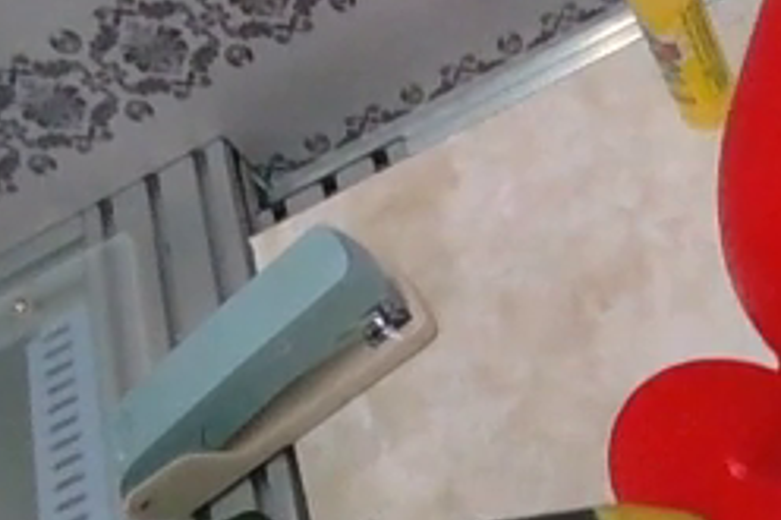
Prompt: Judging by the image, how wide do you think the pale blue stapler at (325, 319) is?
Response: 2.6 inches

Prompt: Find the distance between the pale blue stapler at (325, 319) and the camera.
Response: 19.9 inches

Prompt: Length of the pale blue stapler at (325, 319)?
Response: 5.4 inches

